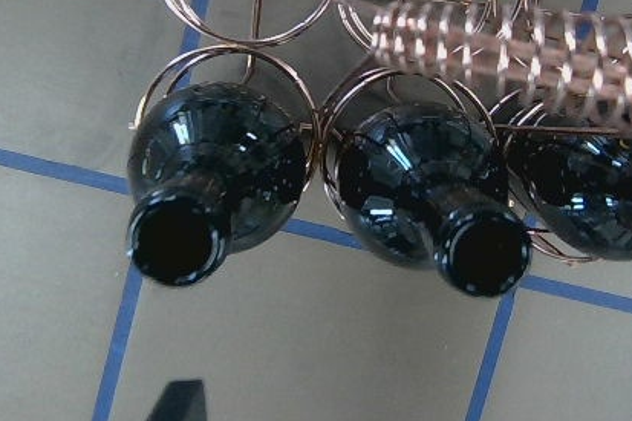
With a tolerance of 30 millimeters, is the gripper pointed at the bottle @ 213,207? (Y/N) N.
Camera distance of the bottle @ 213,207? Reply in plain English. The photo places the bottle @ 213,207 at a depth of 198 millimeters.
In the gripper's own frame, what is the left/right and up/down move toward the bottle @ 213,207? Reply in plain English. To line the gripper up with the bottle @ 213,207 in its own frame, it should move 54 millimeters to the left and 32 millimeters up.
